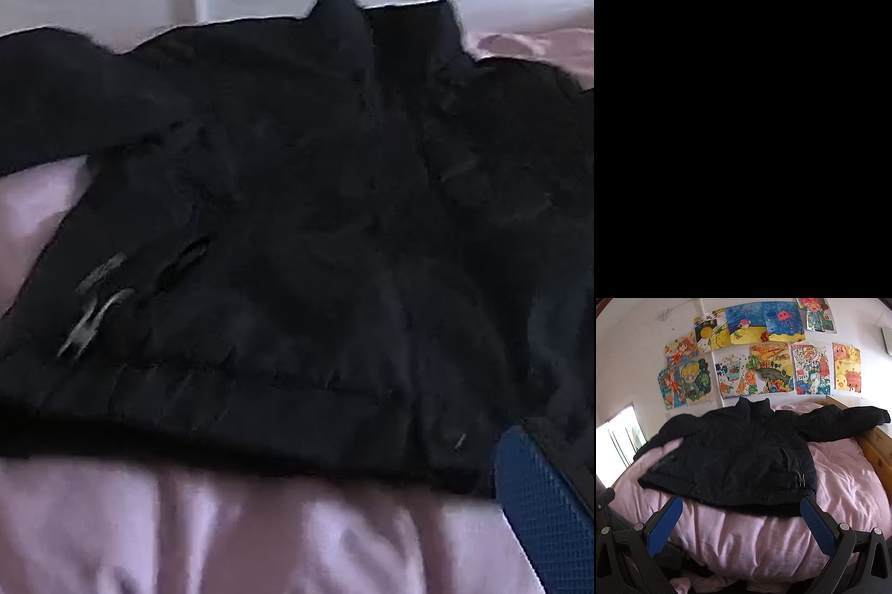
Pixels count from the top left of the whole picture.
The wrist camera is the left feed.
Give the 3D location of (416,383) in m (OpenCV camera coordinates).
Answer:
(0.059, 0.042, 0.321)

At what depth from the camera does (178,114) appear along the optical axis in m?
0.613

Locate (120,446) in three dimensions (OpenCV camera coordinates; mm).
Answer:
(-82, 72, 304)

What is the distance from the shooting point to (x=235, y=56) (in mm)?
737

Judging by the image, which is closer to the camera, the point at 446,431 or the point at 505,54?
the point at 446,431

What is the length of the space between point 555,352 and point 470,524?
0.367 feet

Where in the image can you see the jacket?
[383,235]

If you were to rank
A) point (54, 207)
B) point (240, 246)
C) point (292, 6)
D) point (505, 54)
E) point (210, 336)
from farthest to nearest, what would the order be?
point (292, 6) → point (505, 54) → point (54, 207) → point (240, 246) → point (210, 336)

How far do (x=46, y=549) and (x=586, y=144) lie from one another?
575mm

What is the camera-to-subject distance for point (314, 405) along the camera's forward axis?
305 mm

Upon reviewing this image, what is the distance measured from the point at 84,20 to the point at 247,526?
92.4cm

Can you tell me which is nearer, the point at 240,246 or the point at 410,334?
the point at 410,334

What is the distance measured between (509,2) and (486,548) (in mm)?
930

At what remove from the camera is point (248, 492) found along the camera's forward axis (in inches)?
11.64

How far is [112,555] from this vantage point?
10.70 inches

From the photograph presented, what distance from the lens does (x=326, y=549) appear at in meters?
0.276

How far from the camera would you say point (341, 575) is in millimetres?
269

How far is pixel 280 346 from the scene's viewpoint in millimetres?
333
